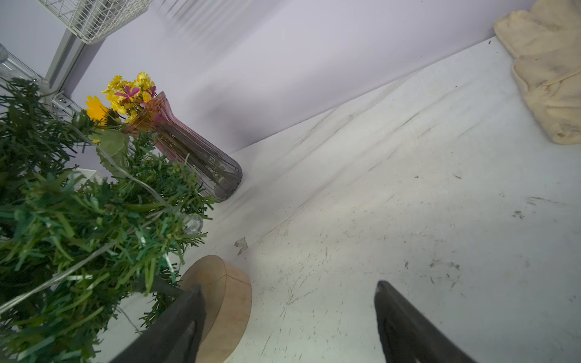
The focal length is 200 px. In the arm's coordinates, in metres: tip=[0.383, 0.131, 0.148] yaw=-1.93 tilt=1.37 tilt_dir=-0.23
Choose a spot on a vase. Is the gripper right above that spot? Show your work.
Vase: at (184, 146)
Where the gripper would land: (373, 355)
Error right in the picture ≈ -0.226 m
Error up in the picture ≈ 0.287 m
Picture right, in the arm's axes = (cos(yaw), sin(yaw)) = (cos(-1.93), sin(-1.93)) = (-0.352, -0.936)
Picture up, in the arm's axes = (-sin(yaw), cos(yaw)) = (0.936, -0.352)
Move = error right × picture right + error up × picture up = -0.226 × (-0.352, -0.936) + 0.287 × (0.936, -0.352) = (0.348, 0.111) m
New position = tip + move = (0.383, 0.131) + (0.348, 0.111) = (0.731, 0.242) m
Length of the move = √(0.348² + 0.111²) = 0.365 m
Lined up (within 0.02 m)? 0.365 ≥ 0.02, so no
